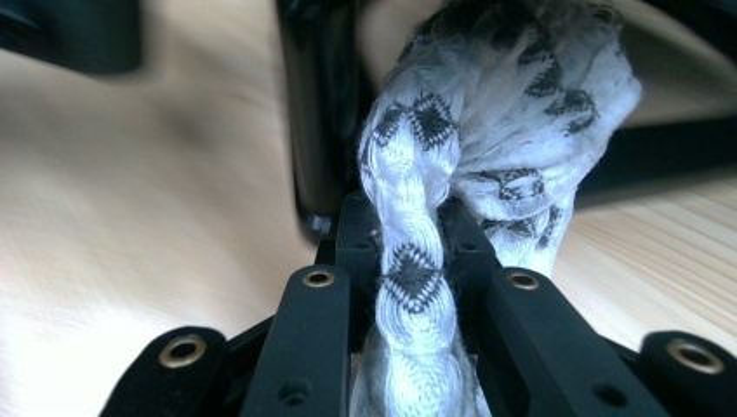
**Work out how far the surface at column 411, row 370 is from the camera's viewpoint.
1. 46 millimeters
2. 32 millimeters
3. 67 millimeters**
3.

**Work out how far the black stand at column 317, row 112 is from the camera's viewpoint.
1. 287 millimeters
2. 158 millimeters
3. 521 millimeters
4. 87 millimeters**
4.

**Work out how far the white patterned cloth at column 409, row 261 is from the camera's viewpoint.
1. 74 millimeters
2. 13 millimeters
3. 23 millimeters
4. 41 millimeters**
1.

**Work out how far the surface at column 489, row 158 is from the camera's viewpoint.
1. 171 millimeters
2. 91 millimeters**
2.

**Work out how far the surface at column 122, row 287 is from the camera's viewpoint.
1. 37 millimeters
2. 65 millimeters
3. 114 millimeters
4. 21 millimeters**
3.

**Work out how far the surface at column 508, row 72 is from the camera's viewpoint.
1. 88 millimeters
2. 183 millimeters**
1.

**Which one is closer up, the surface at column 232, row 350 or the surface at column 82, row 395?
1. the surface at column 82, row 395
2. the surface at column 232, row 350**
2.

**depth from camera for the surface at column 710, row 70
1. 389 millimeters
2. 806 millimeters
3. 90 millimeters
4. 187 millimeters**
4.

